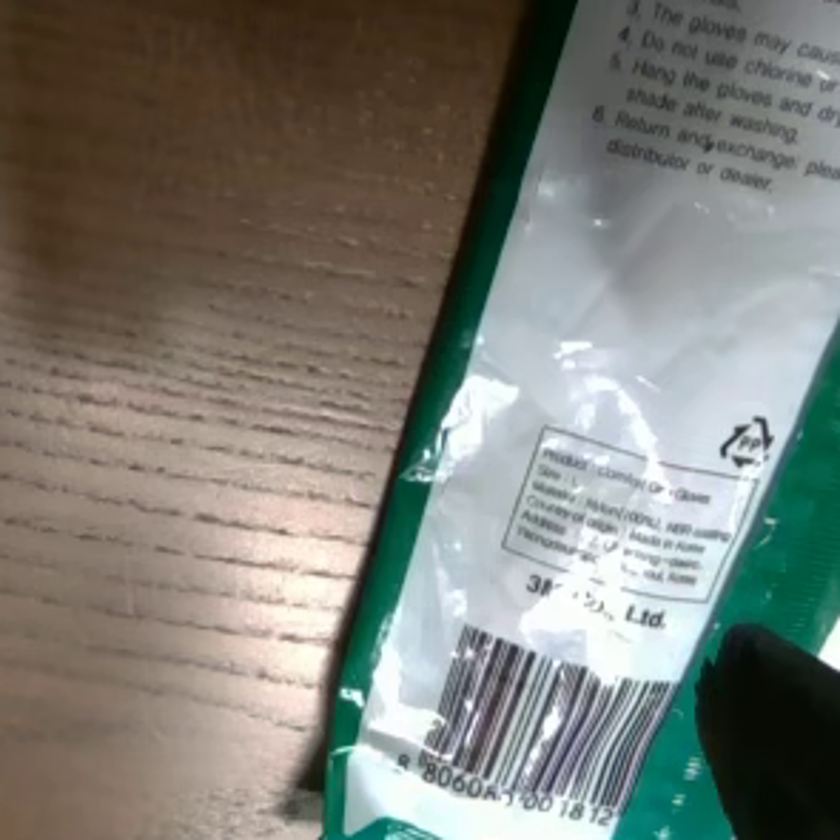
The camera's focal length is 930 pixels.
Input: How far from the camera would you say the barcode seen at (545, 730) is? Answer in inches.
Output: 6 in
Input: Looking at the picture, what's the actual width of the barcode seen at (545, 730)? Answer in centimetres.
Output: 3 cm
